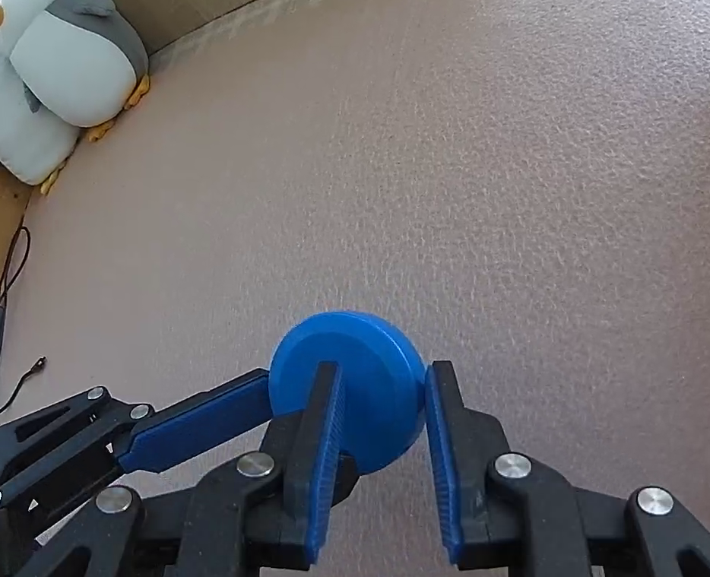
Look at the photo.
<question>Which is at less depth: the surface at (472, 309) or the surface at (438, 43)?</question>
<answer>The surface at (472, 309)</answer>
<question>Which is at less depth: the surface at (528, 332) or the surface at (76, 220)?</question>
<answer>The surface at (528, 332)</answer>
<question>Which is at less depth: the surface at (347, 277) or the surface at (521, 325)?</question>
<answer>The surface at (521, 325)</answer>
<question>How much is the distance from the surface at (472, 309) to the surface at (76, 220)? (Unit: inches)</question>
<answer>16.5 in</answer>
